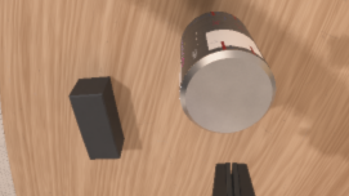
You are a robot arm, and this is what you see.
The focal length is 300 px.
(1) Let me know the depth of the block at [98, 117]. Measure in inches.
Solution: Around 12.5in.
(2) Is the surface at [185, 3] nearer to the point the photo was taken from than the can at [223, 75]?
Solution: no
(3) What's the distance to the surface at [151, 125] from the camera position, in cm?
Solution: It's roughly 37.2cm from the lens.
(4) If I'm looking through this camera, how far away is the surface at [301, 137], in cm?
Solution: Maybe 38.1cm.
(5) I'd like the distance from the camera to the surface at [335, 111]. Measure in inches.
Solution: I'd say 14.1in.
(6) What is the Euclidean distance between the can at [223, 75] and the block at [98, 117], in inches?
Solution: roughly 6.4in
